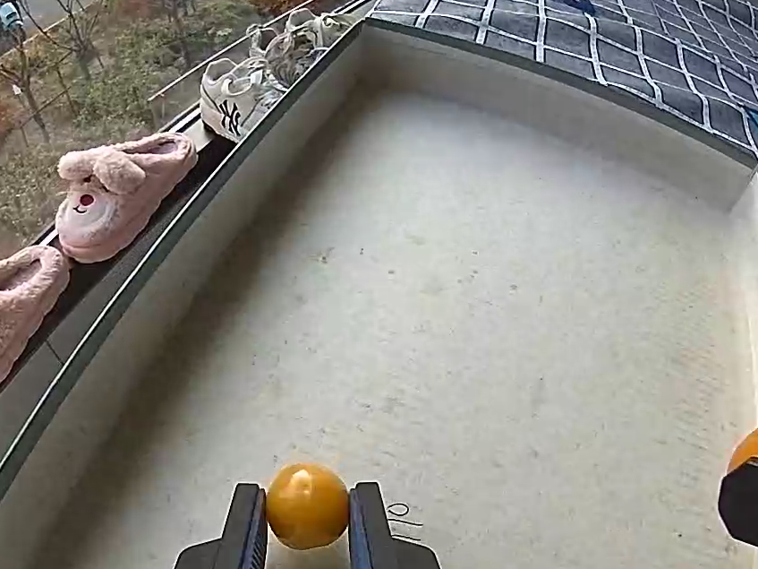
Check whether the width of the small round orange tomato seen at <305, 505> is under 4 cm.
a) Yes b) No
a
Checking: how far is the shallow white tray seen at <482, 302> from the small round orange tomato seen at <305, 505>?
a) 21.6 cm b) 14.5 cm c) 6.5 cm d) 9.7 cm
d
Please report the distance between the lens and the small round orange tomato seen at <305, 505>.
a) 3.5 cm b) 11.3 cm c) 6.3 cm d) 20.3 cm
b
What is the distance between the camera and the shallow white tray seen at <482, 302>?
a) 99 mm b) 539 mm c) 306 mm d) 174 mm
d
